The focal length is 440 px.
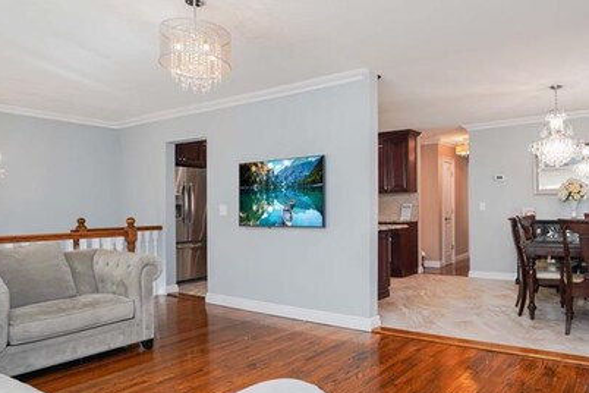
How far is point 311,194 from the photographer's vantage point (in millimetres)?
4447

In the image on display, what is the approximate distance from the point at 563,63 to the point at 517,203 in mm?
2922

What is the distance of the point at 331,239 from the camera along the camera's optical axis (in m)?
4.33

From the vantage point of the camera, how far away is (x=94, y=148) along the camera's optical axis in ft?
22.5

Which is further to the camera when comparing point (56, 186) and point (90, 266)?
point (56, 186)

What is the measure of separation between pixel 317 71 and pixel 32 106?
3.93 metres

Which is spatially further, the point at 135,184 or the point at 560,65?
the point at 135,184

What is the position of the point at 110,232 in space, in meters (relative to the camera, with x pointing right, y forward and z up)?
(-1.90, 4.97, -0.39)

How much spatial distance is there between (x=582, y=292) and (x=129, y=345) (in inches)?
154

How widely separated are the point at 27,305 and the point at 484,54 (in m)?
4.07

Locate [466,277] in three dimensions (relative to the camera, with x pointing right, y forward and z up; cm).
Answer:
(277, 662, -131)

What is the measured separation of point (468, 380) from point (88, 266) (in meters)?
3.28

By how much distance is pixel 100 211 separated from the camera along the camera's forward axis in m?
6.91

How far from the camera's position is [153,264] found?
3877 millimetres

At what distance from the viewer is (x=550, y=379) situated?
2.64 meters

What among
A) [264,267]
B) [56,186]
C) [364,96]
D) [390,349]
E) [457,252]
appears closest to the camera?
[390,349]

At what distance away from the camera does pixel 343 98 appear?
424 cm

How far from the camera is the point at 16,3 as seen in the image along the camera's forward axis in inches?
121

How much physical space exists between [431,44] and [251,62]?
1.57 metres

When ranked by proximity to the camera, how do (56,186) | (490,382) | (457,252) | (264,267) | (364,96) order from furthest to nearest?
1. (457,252)
2. (56,186)
3. (264,267)
4. (364,96)
5. (490,382)

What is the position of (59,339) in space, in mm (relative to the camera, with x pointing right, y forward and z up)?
(-1631, 3362, -1018)

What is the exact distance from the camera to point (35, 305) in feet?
11.5

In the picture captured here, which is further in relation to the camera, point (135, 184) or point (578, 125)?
point (135, 184)
